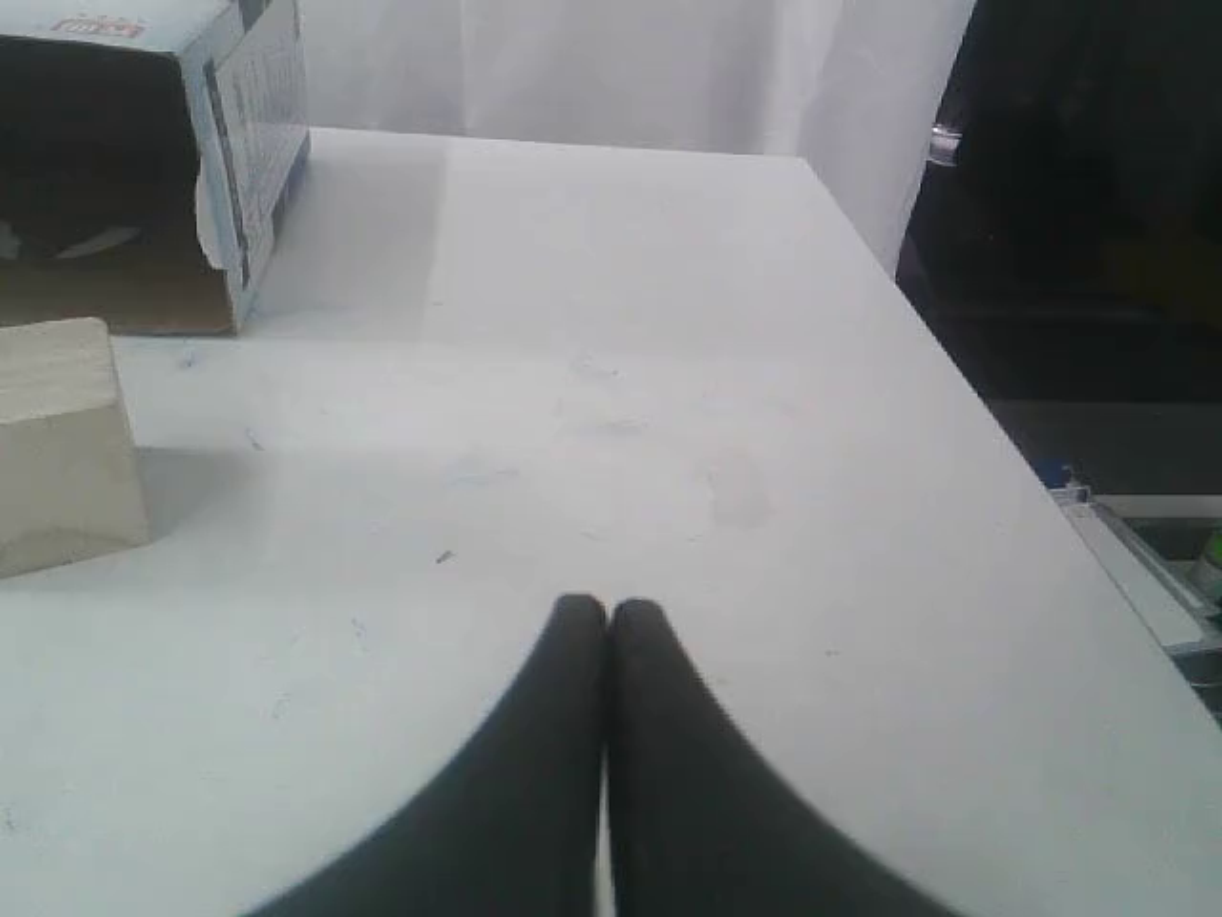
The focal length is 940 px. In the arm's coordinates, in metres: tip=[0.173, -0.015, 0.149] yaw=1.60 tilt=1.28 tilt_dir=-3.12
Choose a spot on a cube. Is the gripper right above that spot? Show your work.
Cube: pixel (62, 449)
Spot straight below the gripper: below the picture
Error right in the picture ≈ -0.170 m
Error up in the picture ≈ 0.163 m
Picture right, in the arm's axes = (cos(yaw), sin(yaw)) = (cos(1.60), sin(1.60)) = (-0.029, 1.000)
Picture up, in the arm's axes = (-sin(yaw), cos(yaw)) = (-1.000, -0.029)
Move = error right × picture right + error up × picture up = -0.170 × (-0.029, 1.000) + 0.163 × (-1.000, -0.029) = (-0.158, -0.175) m
Goal = tip + move = (0.173, -0.015) + (-0.158, -0.175) = (0.015, -0.190) m
Length of the move = √((-0.158)² + (-0.175)²) = 0.236 m
Lined up (within 0.02 m)? 0.236 ≥ 0.02, so no
